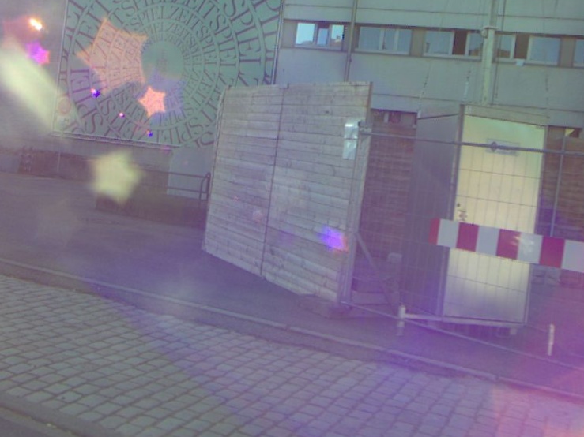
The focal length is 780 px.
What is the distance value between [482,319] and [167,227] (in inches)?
329

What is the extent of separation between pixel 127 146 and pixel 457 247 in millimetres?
25185

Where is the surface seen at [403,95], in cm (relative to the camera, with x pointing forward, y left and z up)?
(2864, -394, 431)

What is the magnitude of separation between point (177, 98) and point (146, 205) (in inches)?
587

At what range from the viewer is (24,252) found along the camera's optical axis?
9.92 meters

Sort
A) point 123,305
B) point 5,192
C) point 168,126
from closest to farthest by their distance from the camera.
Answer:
point 123,305 → point 5,192 → point 168,126

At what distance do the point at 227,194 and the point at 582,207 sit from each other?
6.68 m

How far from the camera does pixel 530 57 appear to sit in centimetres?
2789

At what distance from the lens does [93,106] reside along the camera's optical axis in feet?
104

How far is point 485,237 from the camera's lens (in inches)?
298

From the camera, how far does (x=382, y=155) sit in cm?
1529

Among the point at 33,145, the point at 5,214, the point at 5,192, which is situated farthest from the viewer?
the point at 33,145

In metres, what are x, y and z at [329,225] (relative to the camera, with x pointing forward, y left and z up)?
(9.08, -0.41, -0.08)

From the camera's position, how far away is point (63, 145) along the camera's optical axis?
105 ft

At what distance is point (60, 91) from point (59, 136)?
186cm

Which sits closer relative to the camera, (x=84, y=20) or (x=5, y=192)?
(x=5, y=192)

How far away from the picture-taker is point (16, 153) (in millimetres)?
29649

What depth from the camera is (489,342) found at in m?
7.96

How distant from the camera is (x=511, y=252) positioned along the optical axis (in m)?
7.42

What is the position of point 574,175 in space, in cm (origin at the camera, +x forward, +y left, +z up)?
(1444, -494, 75)

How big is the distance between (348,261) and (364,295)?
0.41 meters

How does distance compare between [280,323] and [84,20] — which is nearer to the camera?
[280,323]

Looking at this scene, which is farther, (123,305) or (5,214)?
(5,214)
